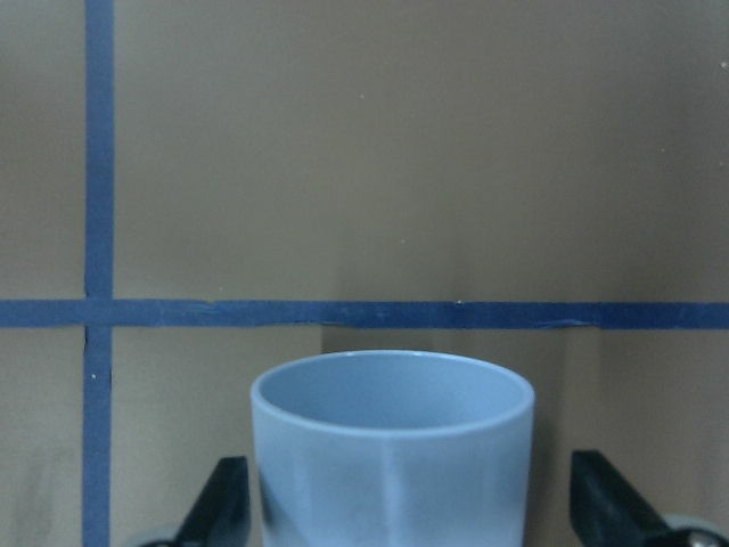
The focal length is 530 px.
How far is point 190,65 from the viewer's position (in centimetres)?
19.4

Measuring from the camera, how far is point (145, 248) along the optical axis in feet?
0.636

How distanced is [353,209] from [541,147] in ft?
0.241

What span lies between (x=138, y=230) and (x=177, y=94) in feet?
0.171

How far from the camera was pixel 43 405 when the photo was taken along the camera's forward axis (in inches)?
7.61

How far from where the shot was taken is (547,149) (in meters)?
0.197

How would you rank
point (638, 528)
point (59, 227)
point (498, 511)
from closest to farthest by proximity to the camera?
point (638, 528) → point (498, 511) → point (59, 227)

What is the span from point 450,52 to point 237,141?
0.085m

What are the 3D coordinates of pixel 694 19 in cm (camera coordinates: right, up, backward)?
(12.3, 9.6, -19.7)

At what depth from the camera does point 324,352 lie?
0.196 m

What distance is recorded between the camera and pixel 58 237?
0.635ft

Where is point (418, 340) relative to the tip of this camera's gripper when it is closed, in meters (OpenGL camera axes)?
(0.007, 0.034, -0.036)

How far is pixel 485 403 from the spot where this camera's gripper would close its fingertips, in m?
0.034

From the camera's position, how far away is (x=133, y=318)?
0.194 metres

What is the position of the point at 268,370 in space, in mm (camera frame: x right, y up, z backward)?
(-36, -35, -193)

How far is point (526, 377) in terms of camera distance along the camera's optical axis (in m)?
0.197

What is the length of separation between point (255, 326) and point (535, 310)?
104mm

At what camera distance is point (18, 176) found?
193mm

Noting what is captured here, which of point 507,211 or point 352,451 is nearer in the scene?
point 352,451

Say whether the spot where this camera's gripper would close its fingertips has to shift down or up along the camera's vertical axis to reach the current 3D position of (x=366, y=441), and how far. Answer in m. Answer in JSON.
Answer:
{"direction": "up", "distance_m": 0.019}

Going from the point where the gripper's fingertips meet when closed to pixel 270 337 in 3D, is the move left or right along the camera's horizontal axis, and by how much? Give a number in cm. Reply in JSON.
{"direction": "left", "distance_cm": 4.7}

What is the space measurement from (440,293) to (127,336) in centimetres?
11.6

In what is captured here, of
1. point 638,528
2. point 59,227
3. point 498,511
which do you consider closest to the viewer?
point 638,528

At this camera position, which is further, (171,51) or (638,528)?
(171,51)

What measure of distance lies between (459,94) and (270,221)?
8.4 cm

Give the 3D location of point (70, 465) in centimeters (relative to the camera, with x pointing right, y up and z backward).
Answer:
(-10.9, -7.0, -19.4)
